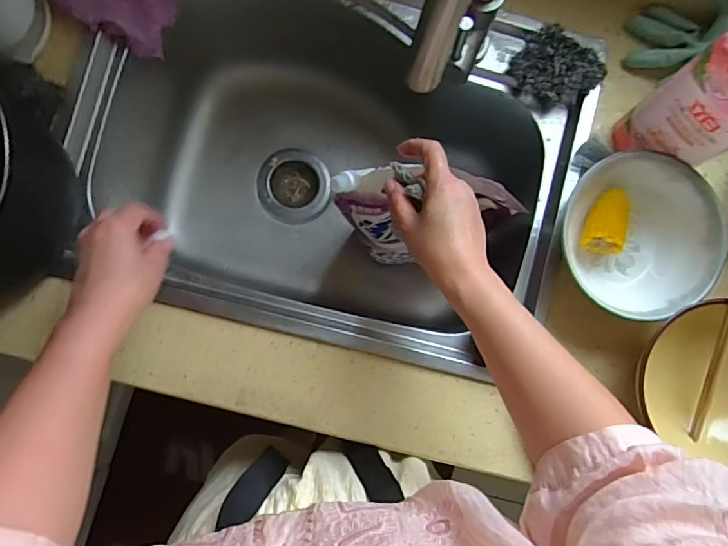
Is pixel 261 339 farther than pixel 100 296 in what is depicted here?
Yes

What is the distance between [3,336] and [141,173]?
10.37 inches

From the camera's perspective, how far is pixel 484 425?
0.525 metres

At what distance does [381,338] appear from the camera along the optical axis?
542 millimetres

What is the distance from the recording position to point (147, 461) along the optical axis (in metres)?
1.188

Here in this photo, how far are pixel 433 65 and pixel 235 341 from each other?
35.9 centimetres

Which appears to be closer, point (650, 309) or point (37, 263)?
point (650, 309)

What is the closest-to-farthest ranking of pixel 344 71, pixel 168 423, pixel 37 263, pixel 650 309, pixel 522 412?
pixel 522 412, pixel 650 309, pixel 37 263, pixel 344 71, pixel 168 423

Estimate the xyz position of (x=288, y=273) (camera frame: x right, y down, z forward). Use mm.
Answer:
(-109, 3, 726)

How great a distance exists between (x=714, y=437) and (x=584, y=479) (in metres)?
0.286

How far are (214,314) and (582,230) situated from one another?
0.412 meters

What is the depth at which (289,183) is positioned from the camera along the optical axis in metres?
0.747

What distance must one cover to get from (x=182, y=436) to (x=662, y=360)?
1107mm

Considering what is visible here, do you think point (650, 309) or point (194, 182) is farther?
point (194, 182)

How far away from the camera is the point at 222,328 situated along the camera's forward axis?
1.774ft

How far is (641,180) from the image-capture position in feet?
1.664

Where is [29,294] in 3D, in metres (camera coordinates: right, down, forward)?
(-0.348, 0.025, 0.534)

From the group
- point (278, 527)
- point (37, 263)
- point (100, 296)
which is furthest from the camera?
point (37, 263)

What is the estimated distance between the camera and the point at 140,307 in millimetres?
416

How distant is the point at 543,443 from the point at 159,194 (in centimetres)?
59.2

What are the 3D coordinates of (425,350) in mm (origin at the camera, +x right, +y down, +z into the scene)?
(69, 87, 536)

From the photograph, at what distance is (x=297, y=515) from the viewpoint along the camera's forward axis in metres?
0.329

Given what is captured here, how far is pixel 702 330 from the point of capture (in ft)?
1.596
